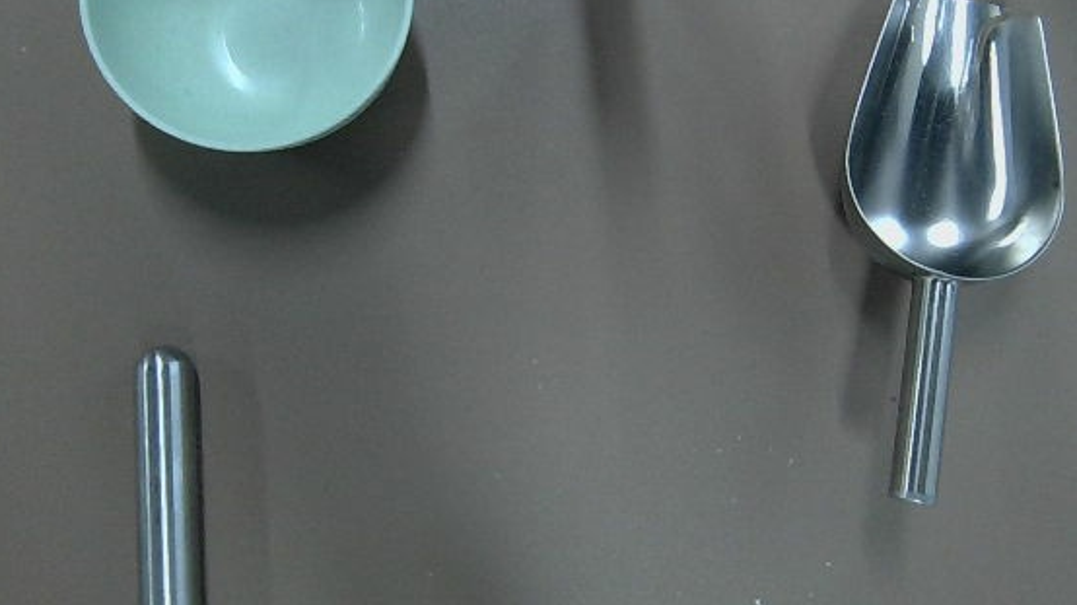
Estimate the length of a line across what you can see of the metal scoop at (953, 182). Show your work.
Physical size ≈ 23.2 cm
Endpoints: (892, 492), (989, 4)
Size in pixels = sqrt((989 - 892)^2 + (492 - 4)^2) = 498 px
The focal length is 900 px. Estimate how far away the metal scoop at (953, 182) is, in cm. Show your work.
Depth = focal length * physical size / size in pixels = 900 * 23.2 / 498 = 41.9 cm
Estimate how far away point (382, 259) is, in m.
0.417
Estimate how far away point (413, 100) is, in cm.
42.2
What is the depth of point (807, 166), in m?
0.428
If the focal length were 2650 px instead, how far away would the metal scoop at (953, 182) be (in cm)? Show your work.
Depth = focal length * physical size / size in pixels = 2650 * 23.2 / 498 = 123.5 cm
